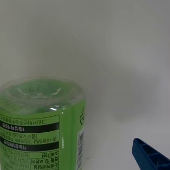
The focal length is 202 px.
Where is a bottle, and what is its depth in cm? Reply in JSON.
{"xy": [40, 165], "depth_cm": 12.2}
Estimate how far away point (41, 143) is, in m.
0.117
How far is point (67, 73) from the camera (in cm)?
16.5
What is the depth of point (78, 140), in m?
0.131
